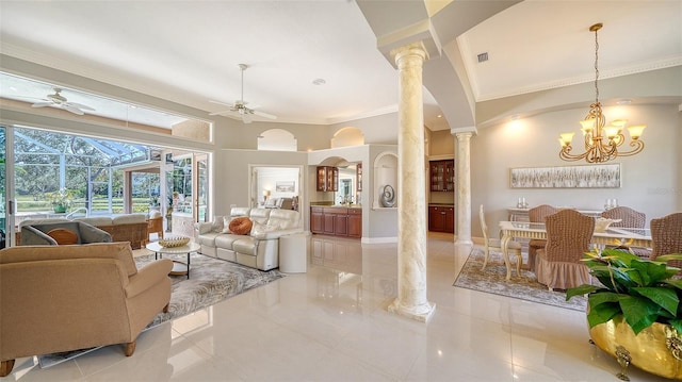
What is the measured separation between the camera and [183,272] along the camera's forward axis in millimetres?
3760

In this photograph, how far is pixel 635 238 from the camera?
3.06 meters

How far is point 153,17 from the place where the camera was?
10.5ft

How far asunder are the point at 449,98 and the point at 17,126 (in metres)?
7.13

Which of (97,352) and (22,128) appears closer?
(97,352)

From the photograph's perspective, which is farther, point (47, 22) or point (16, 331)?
point (47, 22)

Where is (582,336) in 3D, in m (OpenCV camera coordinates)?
(2.15, 1.30, 2.24)

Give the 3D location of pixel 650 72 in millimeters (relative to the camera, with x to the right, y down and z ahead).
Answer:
(5393, -2061, 4391)

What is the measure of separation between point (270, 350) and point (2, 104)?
18.3 feet

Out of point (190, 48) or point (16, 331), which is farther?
point (190, 48)

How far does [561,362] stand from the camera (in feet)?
6.30

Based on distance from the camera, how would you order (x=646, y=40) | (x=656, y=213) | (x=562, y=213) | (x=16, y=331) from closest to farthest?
(x=16, y=331) < (x=562, y=213) < (x=646, y=40) < (x=656, y=213)

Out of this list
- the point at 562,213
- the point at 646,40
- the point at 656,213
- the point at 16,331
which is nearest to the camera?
the point at 16,331

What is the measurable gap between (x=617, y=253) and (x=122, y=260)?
12.8 feet

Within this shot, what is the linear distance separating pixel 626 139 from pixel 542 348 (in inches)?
216

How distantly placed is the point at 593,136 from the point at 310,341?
5.19 meters

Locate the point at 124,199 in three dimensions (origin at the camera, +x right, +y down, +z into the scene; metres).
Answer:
(-7.44, 0.29, 8.65)

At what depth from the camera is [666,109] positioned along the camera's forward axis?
479 centimetres

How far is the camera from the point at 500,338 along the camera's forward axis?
2227mm

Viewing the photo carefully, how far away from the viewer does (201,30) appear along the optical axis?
3.44 metres

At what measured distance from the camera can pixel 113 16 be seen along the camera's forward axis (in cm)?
319

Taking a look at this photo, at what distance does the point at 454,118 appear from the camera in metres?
5.55

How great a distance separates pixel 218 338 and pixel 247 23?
12.0 feet
